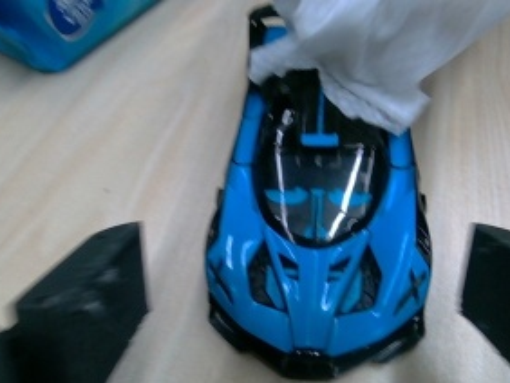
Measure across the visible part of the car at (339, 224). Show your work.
Real size ≈ 6.2 cm
Edge pixels: (212, 224), (427, 224)
Size in the image = 427 - 212 = 215 px
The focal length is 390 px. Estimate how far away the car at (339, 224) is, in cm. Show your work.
Distance from the camera = focal length · real size / size in the image = 390 · 6.2 / 215 = 11.2 cm
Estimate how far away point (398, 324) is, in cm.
10.8
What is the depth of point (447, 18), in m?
0.110
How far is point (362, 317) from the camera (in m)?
0.108
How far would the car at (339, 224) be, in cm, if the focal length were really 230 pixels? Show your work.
Distance from the camera = focal length · real size / size in the image = 230 · 6.2 / 215 = 6.6 cm
